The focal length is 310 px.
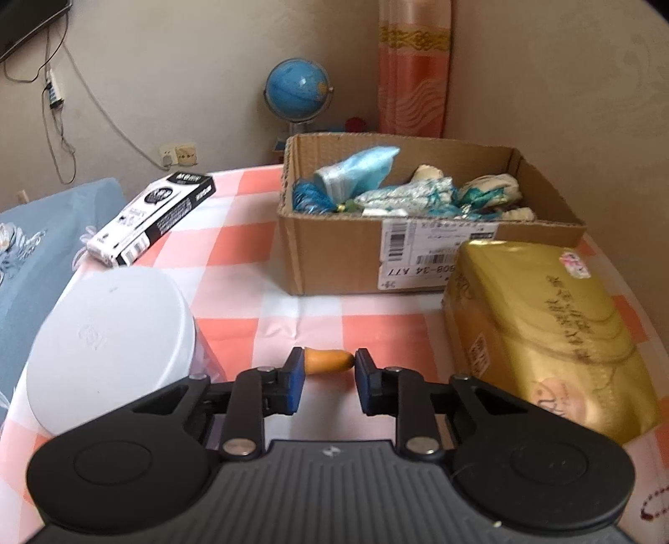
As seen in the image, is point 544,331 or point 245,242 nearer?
point 544,331

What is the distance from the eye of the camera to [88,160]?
1.025 meters

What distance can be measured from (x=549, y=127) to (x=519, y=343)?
0.396m

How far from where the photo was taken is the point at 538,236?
0.563ft

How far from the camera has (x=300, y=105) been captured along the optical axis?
83.9 cm

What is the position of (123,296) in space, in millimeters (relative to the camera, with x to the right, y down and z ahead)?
(-100, 7, 127)

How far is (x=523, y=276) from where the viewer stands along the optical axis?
14.1cm

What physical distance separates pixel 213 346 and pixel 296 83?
86.3 centimetres

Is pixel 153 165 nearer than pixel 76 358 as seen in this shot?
No

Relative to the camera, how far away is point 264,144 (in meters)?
1.104

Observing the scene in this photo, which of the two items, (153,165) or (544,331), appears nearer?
(544,331)

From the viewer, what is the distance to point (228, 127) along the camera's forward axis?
3.410 feet

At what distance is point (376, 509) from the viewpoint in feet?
0.139

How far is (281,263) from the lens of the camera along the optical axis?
24.4cm

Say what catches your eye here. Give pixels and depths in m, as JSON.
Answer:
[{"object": "checked tablecloth", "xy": [251, 234], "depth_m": 0.275}, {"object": "gold package", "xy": [556, 335], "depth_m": 0.114}]

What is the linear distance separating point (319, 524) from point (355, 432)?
0.383 ft

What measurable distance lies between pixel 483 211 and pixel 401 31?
23.01 inches

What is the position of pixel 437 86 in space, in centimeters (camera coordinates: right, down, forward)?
(26.0, -47.7, 62.3)
